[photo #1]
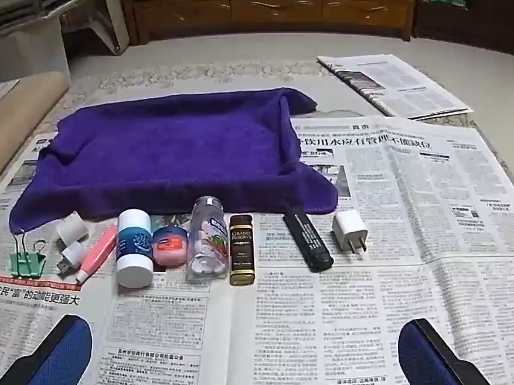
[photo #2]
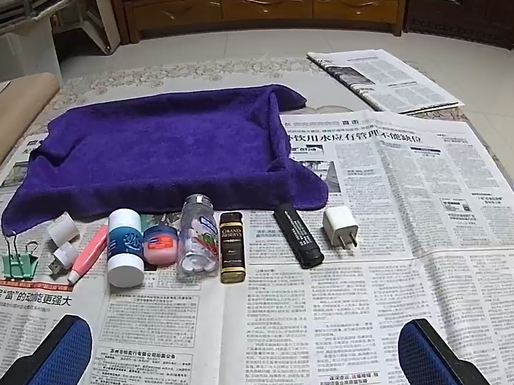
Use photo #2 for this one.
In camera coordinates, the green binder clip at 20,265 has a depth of 14 inches.
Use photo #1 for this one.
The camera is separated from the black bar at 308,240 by 14 inches.
